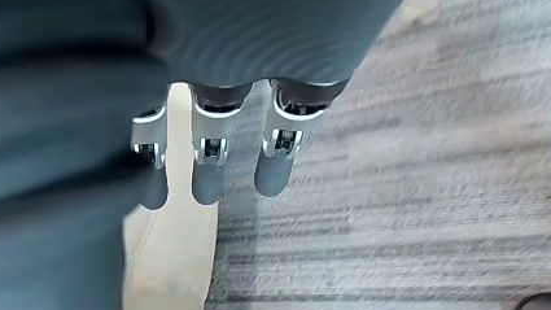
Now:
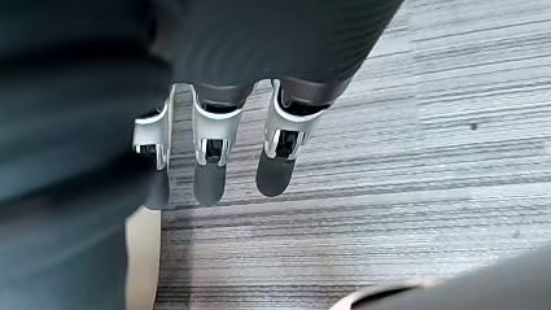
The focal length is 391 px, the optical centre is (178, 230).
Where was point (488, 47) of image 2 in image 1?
out of view
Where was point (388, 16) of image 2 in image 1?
on the gripper
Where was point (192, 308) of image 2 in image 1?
out of view
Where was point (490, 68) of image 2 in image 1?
out of view
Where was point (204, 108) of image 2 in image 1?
on the gripper
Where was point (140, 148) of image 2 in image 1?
on the gripper
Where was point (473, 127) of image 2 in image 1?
out of view
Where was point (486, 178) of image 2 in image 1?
out of view
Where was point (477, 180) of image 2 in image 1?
out of view
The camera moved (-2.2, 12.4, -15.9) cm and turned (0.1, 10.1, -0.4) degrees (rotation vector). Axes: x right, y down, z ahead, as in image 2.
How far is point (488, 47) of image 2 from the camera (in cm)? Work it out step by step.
In image 1: out of view, so can't triangulate
Estimated depth ≈ 53.3 cm
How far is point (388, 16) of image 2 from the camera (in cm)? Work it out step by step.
In image 1: it moves with the camera, so can't triangulate
Estimated depth ≈ 8.0 cm
